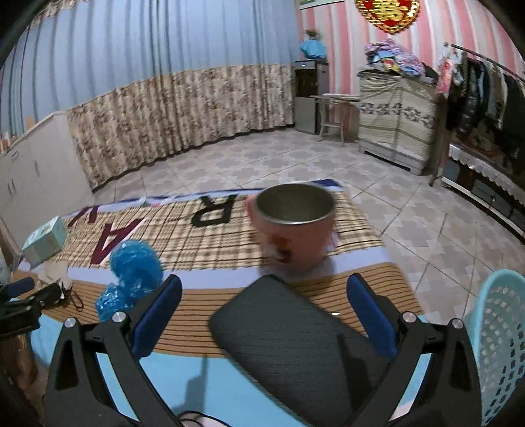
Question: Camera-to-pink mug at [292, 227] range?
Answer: 0.16 m

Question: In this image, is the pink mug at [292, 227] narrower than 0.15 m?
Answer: Yep

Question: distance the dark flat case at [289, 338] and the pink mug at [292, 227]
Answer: 0.09 m

